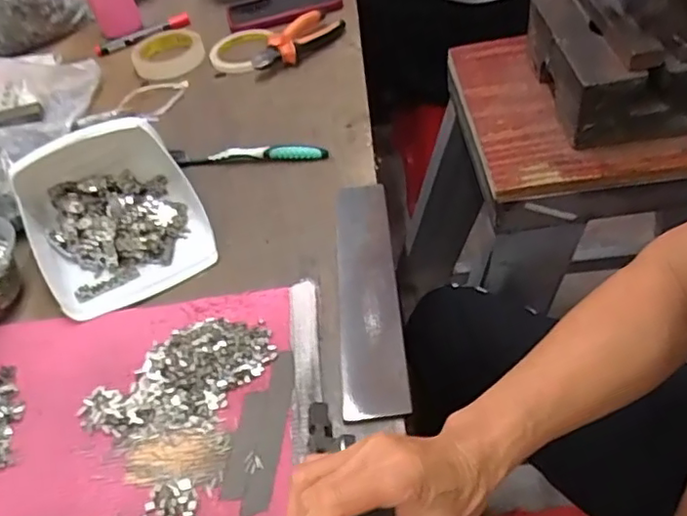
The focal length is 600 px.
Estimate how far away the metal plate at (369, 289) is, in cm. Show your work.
Opposite edges: (366, 185), (376, 419)
Physical size parallel to the image plane ≈ 19.8 cm
Apparent size = √((376 - 366)² + (419 - 185)²) = 234 px
Distance = focal length · physical size / apparent size = 600 · 19.8 / 234 = 50.8 cm
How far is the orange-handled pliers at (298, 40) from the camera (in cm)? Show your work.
Opposite edges: (264, 69), (339, 19)
Physical size parallel to the image plane ≈ 12.2 cm
Apparent size = √((339 - 264)² + (69 - 19)²) = 90 px
Distance = focal length · physical size / apparent size = 600 · 12.2 / 90 = 81.3 cm
